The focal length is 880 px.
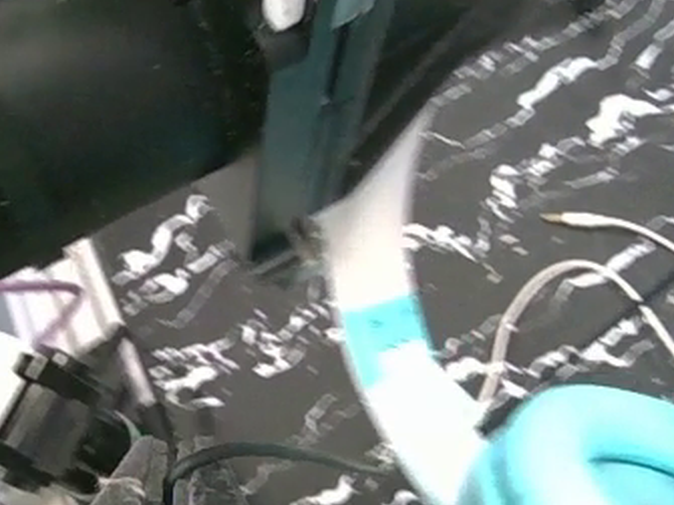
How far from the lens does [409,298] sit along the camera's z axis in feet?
0.828

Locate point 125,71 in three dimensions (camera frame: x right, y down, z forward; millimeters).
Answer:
(-32, -27, 131)

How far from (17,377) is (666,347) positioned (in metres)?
0.362

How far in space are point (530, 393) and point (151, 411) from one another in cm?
26.1

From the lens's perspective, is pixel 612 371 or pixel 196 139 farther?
pixel 612 371

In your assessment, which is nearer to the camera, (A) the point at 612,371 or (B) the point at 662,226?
(A) the point at 612,371

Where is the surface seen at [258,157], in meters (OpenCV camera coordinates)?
(-0.013, -0.015, 0.145)

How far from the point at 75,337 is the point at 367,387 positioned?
48.1cm

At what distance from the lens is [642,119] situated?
0.589 metres

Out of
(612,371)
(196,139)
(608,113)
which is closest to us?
(196,139)

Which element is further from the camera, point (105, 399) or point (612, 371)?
point (105, 399)

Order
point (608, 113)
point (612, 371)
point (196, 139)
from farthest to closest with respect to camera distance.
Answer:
point (608, 113) → point (612, 371) → point (196, 139)

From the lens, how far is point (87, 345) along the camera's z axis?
661 millimetres

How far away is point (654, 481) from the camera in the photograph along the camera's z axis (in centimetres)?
21.3

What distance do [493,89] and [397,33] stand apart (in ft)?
1.576

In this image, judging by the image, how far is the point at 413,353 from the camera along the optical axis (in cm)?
24.9

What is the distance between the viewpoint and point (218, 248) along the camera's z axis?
664 millimetres

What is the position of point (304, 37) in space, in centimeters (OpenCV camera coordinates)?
(-0.5, -2.8, 12.0)

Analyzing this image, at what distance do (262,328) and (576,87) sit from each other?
264 millimetres

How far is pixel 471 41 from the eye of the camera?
20.9 centimetres

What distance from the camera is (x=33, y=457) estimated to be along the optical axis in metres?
0.475

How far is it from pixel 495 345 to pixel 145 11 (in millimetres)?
439

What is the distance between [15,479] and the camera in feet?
1.588
